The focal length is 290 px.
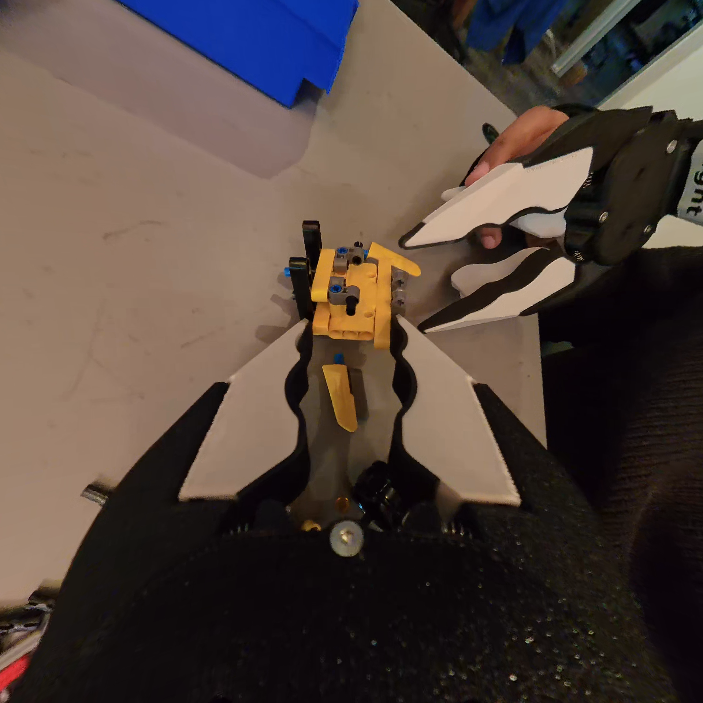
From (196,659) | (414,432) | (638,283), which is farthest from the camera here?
(638,283)

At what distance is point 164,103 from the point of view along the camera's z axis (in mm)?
165

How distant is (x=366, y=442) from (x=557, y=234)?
0.18 m

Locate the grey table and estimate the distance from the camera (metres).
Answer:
(114, 266), 0.136 metres

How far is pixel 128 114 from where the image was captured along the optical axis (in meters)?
0.15

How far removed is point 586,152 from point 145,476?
220 mm

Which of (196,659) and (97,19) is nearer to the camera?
(196,659)

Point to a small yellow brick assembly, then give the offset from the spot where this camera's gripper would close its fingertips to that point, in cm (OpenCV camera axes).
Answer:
(352, 296), offset (0.0, -1.1, -1.6)

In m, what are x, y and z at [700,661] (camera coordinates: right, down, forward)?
(0.201, 0.178, 0.169)

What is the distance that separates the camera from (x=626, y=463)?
213 mm

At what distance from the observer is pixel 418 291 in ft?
0.74

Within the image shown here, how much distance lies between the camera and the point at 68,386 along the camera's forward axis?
0.12 m

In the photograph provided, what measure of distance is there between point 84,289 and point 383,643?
164 millimetres

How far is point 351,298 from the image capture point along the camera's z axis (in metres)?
0.14

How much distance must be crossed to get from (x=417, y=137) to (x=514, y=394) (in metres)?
0.24

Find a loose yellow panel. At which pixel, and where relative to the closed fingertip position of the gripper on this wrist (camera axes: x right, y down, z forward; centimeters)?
(340, 395), offset (-0.6, 3.9, 0.7)

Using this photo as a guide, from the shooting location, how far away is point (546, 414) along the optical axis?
0.28 m

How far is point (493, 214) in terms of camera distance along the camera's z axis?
0.15 m

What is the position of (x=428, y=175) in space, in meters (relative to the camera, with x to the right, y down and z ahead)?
(0.068, -0.157, 0.263)

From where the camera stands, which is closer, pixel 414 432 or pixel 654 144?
pixel 414 432
